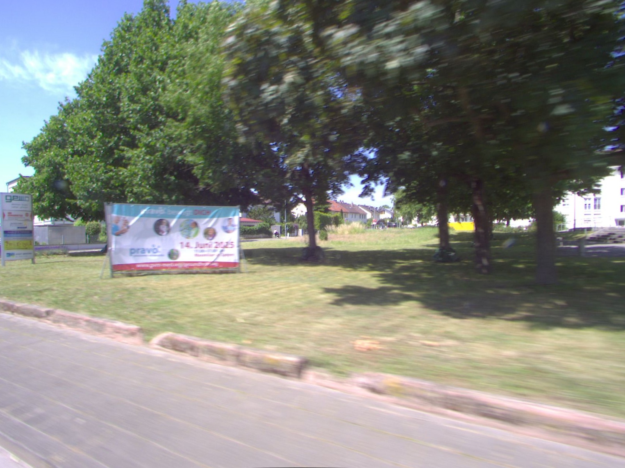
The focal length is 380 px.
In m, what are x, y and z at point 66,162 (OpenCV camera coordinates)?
(-11.89, -3.31, 18.15)

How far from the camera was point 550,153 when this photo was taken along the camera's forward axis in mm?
5413

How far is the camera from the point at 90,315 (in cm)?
571

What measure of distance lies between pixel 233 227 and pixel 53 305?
17.9ft

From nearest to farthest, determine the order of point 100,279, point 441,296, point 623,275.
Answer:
point 441,296
point 100,279
point 623,275

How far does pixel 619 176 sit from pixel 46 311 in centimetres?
939

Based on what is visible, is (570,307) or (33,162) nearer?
(570,307)

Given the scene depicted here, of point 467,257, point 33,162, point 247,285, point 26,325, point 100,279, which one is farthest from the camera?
point 33,162

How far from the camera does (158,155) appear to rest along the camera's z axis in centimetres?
1498

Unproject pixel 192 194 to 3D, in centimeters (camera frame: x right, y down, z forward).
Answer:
(-538, -171, 1704)

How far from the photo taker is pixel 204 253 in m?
11.0

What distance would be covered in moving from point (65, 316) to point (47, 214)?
17994 millimetres

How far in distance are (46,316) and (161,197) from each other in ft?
31.9

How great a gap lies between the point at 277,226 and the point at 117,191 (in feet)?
192

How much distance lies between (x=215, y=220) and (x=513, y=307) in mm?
7917

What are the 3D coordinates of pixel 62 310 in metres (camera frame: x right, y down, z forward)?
(-4.09, 1.21, 6.12)

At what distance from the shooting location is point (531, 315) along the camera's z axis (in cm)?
571

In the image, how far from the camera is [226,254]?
1125 cm

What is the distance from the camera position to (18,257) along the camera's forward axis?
51.8ft

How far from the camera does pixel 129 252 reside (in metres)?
10.3

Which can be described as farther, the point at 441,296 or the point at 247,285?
the point at 247,285

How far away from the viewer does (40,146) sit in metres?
20.8

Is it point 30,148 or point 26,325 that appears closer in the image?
point 26,325
